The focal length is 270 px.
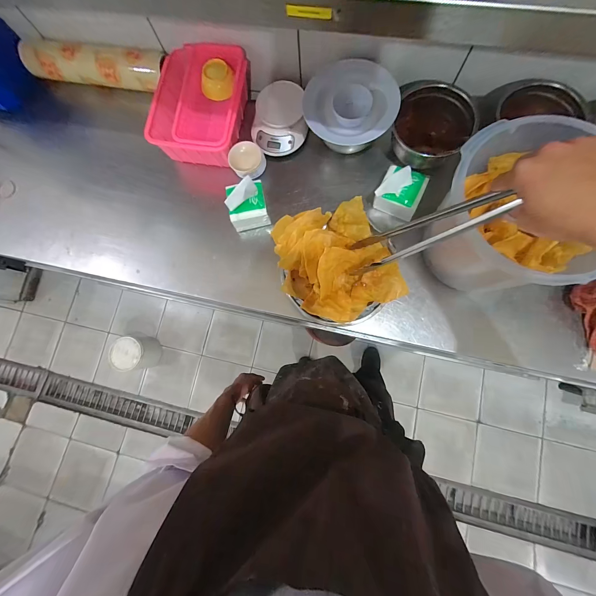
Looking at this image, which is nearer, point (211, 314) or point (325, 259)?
point (325, 259)

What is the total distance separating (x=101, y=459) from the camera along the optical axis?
149.0 cm

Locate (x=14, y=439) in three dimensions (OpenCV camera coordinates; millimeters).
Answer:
(-1614, 805, 1521)

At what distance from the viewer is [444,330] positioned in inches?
25.36

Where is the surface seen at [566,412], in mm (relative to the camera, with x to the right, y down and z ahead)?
(1321, 563, 1316)

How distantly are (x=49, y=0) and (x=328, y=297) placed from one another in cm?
104.4

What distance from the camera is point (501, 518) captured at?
129.3cm

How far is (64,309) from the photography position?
164.0 centimetres

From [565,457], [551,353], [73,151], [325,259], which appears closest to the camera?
[325,259]

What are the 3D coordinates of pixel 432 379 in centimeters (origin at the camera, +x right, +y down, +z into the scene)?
(70.7, 42.9, 140.1)

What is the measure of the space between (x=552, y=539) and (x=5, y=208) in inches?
99.58

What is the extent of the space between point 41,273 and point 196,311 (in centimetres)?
102.6

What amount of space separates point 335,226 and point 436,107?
39.0 cm

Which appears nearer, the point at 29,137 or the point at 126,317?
the point at 29,137

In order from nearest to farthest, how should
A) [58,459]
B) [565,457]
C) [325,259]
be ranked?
[325,259], [565,457], [58,459]

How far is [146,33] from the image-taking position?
739 millimetres

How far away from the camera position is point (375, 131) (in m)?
0.629

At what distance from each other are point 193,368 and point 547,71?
5.809 ft

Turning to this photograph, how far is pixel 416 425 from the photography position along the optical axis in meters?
1.366

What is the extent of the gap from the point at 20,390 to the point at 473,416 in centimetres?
256.7

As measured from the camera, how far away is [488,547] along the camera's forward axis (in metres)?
1.260

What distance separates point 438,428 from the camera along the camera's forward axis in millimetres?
1364

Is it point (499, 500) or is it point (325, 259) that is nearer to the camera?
point (325, 259)
